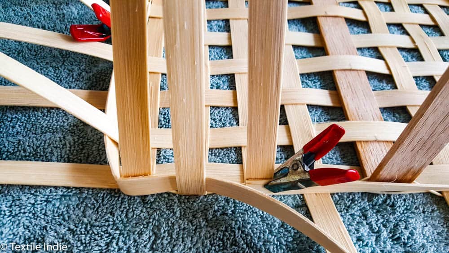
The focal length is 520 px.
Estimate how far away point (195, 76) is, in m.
0.279
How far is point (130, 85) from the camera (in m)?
0.290
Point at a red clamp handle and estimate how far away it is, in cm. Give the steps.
Pixel: (333, 175)
Edges: (309, 175), (359, 175)
Span in pixels = 359 - 309 = 50 px
True span ~ 2.9 cm
Distance from the camera = focal length * true span / span in pixels = 520 * 2.9 / 50 = 30.2 cm
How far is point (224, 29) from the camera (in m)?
0.450
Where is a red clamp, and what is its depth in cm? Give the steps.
Pixel: (306, 162)
Edges: (269, 189), (344, 134)
Span in pixels = sqrt((344 - 269)**2 + (189 - 134)**2) = 93 px
True span ~ 5.6 cm
Distance from the camera = focal length * true span / span in pixels = 520 * 5.6 / 93 = 31.3 cm
